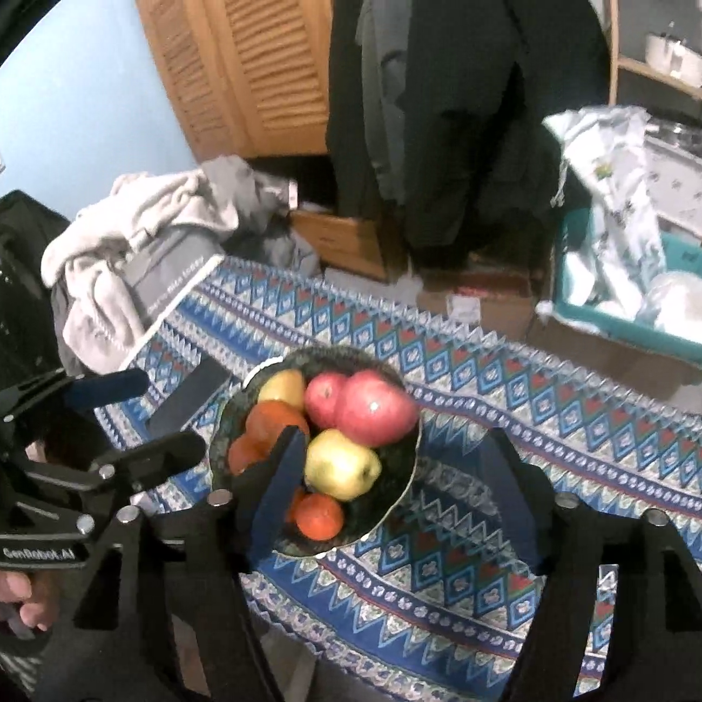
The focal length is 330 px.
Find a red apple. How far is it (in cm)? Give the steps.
Pixel: (375, 413)
Edge pixels: (340, 390), (405, 434)
Span in pixels = sqrt((405 - 340)^2 + (434 - 390)^2) = 78 px
Actual span: about 7.0 cm
Depth = focal length * actual span / span in pixels = 330 * 7.0 / 78 = 29.6 cm
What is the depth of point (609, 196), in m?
0.378
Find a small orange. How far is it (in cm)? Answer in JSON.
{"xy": [318, 513], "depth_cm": 27.8}
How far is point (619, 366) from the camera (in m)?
0.484
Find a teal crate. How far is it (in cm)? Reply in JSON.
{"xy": [618, 330], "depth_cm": 42.6}
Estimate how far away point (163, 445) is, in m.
0.108
